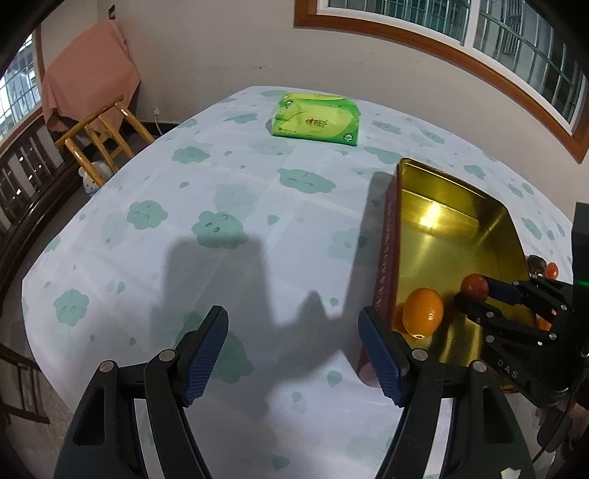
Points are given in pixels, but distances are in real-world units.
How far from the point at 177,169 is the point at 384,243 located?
11.17 inches

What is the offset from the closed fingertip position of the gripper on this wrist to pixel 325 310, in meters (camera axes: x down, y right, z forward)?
(0.013, 0.026, 0.047)

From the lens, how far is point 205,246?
0.682 ft

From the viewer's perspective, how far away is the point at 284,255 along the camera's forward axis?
0.205 m

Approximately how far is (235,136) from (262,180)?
0.448 ft

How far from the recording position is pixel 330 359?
155mm

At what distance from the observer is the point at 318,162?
29.0 centimetres

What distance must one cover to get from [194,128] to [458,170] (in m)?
0.503

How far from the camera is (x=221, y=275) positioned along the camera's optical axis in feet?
0.628

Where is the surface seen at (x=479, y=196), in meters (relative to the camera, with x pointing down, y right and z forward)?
(-0.070, 0.242, 0.215)

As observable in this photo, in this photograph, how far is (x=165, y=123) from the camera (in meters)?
1.482

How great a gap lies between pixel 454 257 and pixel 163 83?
1.972m

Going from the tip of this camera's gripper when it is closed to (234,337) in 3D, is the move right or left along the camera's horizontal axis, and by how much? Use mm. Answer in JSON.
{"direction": "left", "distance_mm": 45}

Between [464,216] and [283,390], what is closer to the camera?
[283,390]

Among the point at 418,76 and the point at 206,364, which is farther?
the point at 418,76

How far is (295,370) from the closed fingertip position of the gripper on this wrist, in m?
0.056

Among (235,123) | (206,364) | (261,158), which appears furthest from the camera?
(235,123)

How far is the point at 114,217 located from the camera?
229 millimetres

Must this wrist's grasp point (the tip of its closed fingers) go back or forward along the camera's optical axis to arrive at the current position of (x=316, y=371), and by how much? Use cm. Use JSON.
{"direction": "forward", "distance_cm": 1.9}

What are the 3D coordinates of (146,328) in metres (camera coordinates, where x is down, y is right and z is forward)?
(0.067, -0.126, 0.158)

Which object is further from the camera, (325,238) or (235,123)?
(235,123)

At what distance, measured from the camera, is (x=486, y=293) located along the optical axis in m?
0.151

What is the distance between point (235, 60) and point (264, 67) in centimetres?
19.8

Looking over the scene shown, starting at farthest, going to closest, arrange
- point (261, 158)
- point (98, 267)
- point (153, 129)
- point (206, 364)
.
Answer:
point (153, 129), point (261, 158), point (98, 267), point (206, 364)

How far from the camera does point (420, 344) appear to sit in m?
0.159

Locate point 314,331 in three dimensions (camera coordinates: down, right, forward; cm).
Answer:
(6.3, 1.6, 16.7)

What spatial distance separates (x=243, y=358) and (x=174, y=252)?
122 mm
